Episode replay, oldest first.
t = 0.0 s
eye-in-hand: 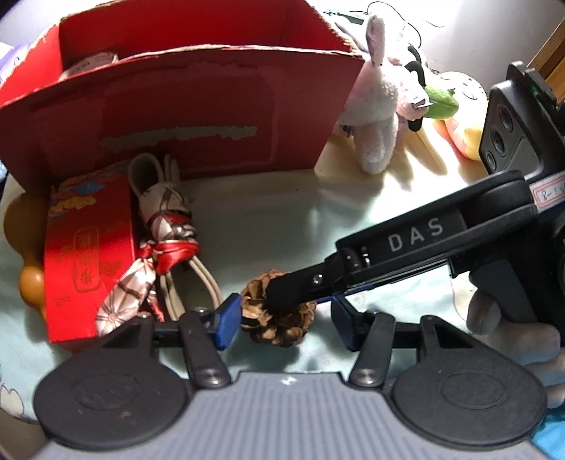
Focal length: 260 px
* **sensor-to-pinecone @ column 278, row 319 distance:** 16.1 centimetres
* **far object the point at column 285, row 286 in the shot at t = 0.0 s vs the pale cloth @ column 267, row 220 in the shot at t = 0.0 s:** the pale cloth @ column 267, row 220 in the shot at t = 0.0 s
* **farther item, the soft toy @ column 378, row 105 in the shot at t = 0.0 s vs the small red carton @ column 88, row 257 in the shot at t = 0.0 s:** the soft toy
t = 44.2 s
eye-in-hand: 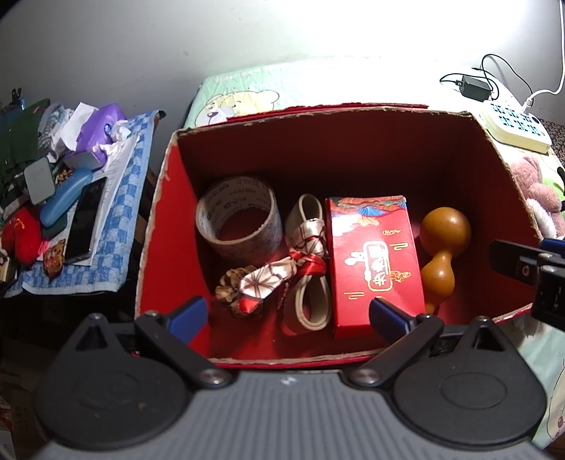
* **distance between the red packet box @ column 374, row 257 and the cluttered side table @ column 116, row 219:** 38.5 centimetres
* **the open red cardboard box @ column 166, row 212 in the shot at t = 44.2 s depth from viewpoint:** 18.9 centimetres
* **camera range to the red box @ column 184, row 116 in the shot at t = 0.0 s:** 15.7 centimetres
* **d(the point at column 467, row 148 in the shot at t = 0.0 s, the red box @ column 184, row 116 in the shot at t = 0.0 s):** 37.2 centimetres
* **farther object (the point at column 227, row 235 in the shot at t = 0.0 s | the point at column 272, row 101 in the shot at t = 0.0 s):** the point at column 227, row 235 in the shot at t = 0.0 s
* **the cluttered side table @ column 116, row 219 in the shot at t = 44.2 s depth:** 36.1 centimetres
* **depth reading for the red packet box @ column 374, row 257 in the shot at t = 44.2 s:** 23.0 centimetres
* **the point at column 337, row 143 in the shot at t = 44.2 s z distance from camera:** 23.8 centimetres
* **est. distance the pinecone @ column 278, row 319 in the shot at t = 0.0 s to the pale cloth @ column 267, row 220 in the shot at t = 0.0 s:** 9.3 centimetres
